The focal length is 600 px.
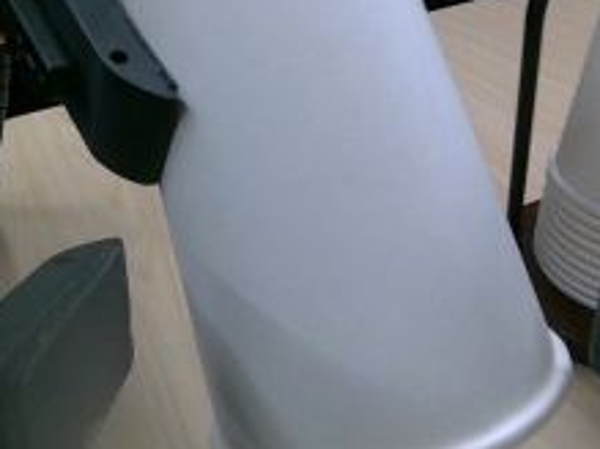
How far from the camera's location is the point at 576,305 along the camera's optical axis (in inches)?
8.91

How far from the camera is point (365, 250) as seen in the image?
95 mm

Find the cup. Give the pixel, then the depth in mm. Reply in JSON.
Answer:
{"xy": [346, 220], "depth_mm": 95}

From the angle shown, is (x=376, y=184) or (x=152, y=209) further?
(x=152, y=209)

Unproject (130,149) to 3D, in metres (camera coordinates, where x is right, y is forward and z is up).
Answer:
(-0.029, 0.102, 0.013)

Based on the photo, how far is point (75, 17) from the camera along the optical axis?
9.8cm

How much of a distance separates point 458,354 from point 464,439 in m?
0.014

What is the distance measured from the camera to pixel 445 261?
98 mm

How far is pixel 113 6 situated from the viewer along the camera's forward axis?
0.337ft

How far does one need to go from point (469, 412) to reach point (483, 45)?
42.9cm

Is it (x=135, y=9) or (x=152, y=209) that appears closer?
(x=135, y=9)

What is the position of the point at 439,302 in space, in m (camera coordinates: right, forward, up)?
(0.023, 0.097, -0.013)

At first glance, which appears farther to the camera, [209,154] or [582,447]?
[582,447]

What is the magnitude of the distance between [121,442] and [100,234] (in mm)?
133

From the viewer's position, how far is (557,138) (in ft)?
1.151

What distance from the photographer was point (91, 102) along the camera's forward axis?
0.329 feet

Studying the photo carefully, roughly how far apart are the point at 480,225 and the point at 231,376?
0.051 m

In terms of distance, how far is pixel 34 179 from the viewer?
1.211ft
